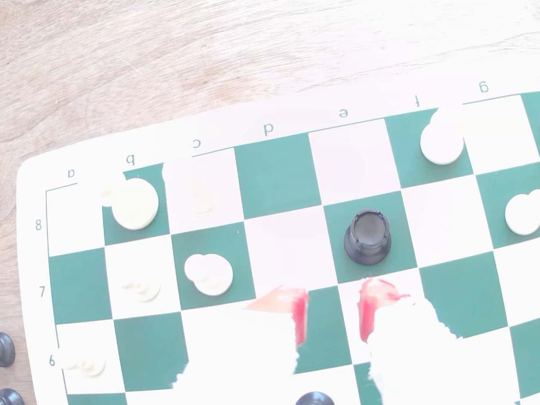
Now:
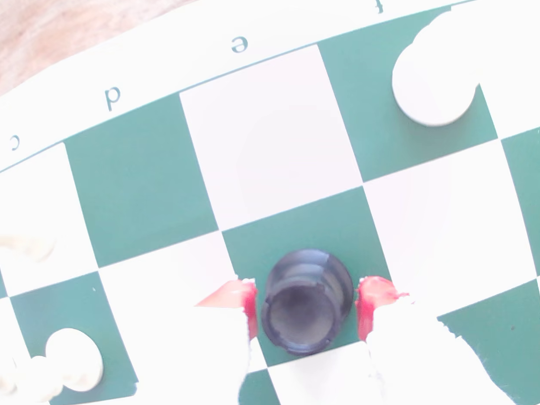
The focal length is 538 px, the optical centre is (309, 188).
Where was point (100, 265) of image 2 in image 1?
[245, 218]
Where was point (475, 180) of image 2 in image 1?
[459, 194]
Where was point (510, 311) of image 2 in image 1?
[477, 267]
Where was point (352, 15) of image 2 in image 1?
[403, 105]
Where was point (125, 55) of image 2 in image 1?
[278, 108]
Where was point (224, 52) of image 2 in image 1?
[335, 116]
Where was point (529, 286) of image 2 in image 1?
[488, 255]
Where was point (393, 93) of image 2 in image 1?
[420, 146]
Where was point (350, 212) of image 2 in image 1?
[393, 203]
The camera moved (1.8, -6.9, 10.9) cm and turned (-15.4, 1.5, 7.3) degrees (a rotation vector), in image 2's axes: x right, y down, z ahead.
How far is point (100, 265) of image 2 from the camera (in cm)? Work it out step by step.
In image 1: (245, 218)
Lens distortion: too large to triangulate
Estimated depth ~ 13.5 cm
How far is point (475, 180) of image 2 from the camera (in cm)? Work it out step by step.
In image 1: (459, 194)
Lens distortion: too large to triangulate
Estimated depth ~ 12.9 cm
